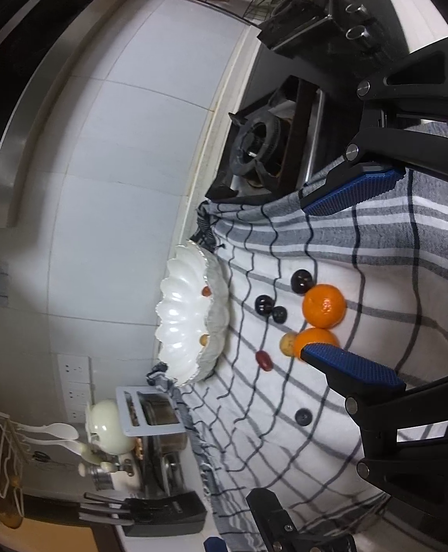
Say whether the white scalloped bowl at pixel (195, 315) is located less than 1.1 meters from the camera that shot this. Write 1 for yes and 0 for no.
1
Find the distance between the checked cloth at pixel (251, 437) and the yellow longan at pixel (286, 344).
About 0.179 meters.
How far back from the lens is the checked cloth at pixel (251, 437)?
About 0.303 meters.
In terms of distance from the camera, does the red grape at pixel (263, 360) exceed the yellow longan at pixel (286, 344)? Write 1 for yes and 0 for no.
1
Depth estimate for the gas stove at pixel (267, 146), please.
About 0.290 meters.
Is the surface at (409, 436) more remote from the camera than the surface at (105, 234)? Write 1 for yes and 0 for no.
0
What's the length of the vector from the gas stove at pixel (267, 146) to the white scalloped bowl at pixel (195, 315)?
About 0.371 meters.
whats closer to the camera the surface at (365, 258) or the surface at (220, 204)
The surface at (365, 258).
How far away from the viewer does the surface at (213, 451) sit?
About 0.379 meters.
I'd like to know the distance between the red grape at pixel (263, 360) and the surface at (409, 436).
About 0.207 meters.
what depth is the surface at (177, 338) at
About 0.531 meters.
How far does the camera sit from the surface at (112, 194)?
About 0.481 meters.
